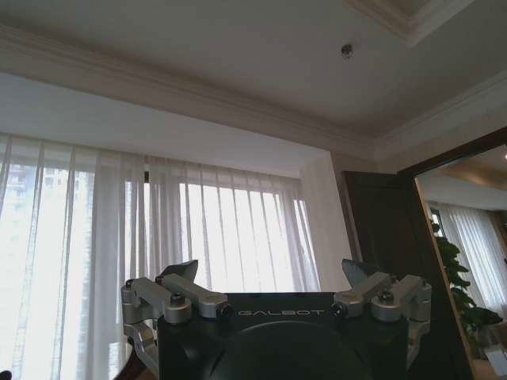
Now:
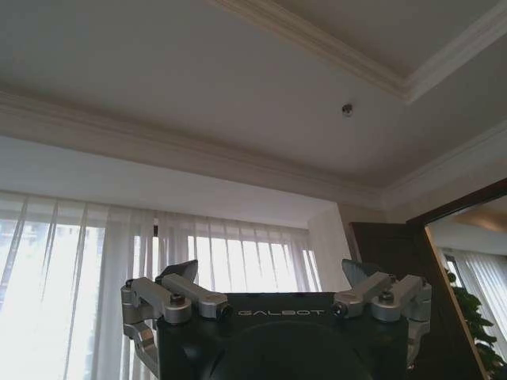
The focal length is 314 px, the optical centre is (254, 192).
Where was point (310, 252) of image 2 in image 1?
[301, 202]
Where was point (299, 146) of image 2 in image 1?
[295, 91]
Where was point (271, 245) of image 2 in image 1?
[262, 194]
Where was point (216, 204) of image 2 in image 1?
[208, 150]
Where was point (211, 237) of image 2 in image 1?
[202, 185]
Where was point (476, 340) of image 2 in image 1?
[451, 285]
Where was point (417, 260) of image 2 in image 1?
[404, 209]
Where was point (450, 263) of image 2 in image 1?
[434, 215]
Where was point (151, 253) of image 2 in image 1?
[143, 202]
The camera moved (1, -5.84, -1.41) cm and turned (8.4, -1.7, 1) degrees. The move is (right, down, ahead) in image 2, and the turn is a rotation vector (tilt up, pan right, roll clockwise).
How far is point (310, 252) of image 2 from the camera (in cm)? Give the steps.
In image 1: (301, 202)
Lens distortion: small
Corrected for the turn = (301, 202) rotated by (-8.4, 1.7, -1) degrees = (312, 248)
Shift in y = 248 - 252 = -4 px, too small to triangulate
Depth by eye ~ 353.7 cm
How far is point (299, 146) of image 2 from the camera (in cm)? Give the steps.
In image 1: (295, 91)
Lens distortion: small
Corrected for the turn = (295, 91) rotated by (-8.4, 1.7, -1) degrees = (302, 139)
Shift in y = 139 - 146 = -7 px, too small to triangulate
Depth by eye ~ 235.6 cm
